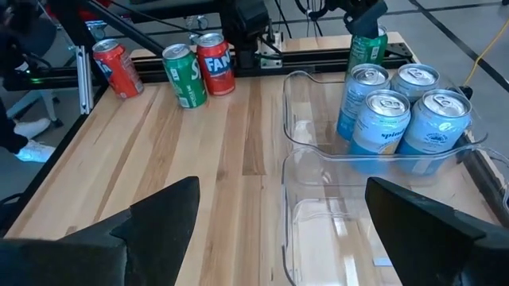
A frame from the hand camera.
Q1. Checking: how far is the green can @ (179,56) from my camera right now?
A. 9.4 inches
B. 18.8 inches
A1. B. 18.8 inches

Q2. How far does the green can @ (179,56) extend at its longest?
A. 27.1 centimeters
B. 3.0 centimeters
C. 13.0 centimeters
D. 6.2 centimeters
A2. C. 13.0 centimeters

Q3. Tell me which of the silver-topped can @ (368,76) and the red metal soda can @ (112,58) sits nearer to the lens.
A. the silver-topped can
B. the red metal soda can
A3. A. the silver-topped can

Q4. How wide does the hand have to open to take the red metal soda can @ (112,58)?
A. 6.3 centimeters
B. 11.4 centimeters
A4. A. 6.3 centimeters

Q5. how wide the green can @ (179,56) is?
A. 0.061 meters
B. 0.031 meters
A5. A. 0.061 meters

